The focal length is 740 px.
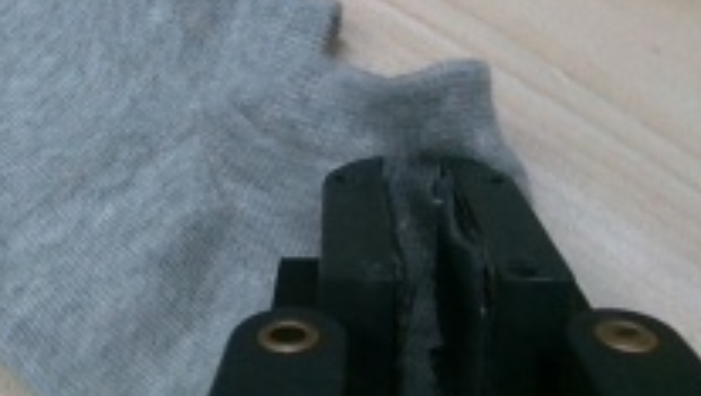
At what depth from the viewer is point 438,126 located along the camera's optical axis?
0.096 meters

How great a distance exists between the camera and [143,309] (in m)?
0.094

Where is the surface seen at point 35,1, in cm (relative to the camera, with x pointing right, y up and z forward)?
(-5.6, 3.5, 13.0)

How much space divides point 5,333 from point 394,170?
56 mm

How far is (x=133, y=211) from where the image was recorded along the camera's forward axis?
0.100 m

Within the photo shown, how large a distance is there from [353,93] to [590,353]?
5.0 cm

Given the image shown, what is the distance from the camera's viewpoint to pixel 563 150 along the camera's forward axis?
123 millimetres

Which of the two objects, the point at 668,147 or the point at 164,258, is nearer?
the point at 164,258

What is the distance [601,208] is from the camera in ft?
0.387

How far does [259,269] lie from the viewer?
3.84 inches

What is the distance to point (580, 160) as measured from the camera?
0.122m

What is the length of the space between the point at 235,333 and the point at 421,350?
0.029 m

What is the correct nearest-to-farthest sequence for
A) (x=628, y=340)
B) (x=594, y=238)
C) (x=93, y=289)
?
(x=628, y=340) < (x=93, y=289) < (x=594, y=238)

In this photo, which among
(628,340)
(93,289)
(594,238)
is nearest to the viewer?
(628,340)

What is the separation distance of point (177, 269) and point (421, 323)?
0.032 meters

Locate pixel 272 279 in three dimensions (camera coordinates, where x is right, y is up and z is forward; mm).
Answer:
(-10, -11, 96)

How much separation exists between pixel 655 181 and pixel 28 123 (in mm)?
100

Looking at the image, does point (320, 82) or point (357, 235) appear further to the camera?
point (320, 82)

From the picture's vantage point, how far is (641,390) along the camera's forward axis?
61 mm

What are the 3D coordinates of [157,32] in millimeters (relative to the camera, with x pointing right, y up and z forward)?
(-31, 27, 119)

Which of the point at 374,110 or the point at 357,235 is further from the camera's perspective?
the point at 374,110

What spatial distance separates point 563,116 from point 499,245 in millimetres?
57

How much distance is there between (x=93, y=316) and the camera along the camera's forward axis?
0.095m
